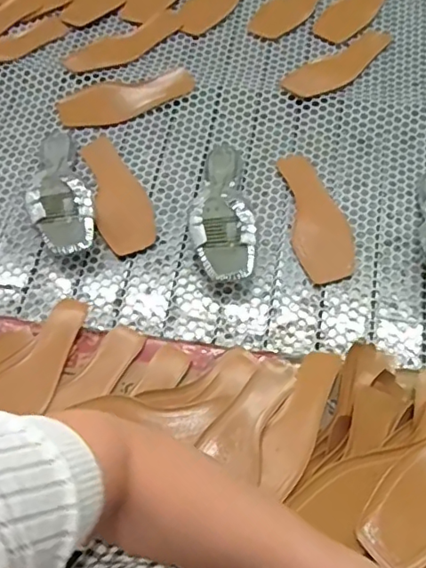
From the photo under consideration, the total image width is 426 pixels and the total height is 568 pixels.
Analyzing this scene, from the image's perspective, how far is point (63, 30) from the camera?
0.963 meters

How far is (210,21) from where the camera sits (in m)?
0.948

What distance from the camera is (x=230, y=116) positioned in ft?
2.786

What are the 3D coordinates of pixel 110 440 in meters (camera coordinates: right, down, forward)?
(-0.060, 0.091, 0.318)

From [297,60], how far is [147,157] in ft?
0.981

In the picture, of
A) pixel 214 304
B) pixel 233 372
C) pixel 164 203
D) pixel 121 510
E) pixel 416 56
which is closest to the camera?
pixel 121 510

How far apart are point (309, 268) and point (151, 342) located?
233 millimetres

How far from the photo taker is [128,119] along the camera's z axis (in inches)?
33.76

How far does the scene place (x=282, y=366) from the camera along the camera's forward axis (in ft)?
2.078

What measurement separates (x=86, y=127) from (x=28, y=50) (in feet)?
0.680

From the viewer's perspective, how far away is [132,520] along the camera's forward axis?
0.318 meters

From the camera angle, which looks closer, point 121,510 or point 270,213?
point 121,510

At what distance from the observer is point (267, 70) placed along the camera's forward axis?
887 millimetres

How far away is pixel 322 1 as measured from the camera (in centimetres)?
95.4

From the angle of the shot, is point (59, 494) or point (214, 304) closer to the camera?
point (59, 494)

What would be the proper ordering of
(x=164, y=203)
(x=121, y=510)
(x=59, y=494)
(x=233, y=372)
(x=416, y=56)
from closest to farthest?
(x=59, y=494), (x=121, y=510), (x=233, y=372), (x=164, y=203), (x=416, y=56)

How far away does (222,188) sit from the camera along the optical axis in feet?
2.486

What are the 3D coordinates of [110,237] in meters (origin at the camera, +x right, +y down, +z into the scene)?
(-0.140, -0.063, 0.760)

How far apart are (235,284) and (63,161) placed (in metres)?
0.311

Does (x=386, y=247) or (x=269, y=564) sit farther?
(x=386, y=247)

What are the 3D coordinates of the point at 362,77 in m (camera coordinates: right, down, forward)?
(0.235, -0.324, 0.868)

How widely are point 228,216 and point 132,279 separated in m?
0.156

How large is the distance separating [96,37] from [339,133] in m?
0.448
